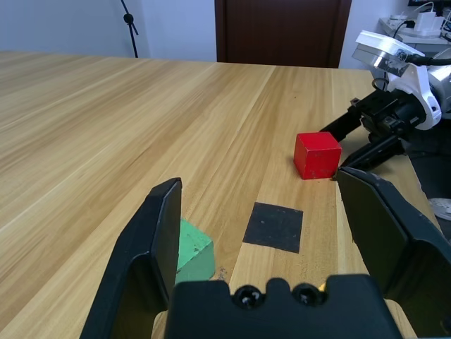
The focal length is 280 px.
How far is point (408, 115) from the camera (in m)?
0.29
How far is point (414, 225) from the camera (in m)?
0.08
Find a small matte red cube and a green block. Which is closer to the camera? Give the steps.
Small matte red cube: pixel (317, 150), depth ≈ 29.7 cm
Green block: pixel (196, 254), depth ≈ 18.8 cm
Comparison: 18.8 < 29.7
Closer to the camera: green block
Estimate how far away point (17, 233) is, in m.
0.25
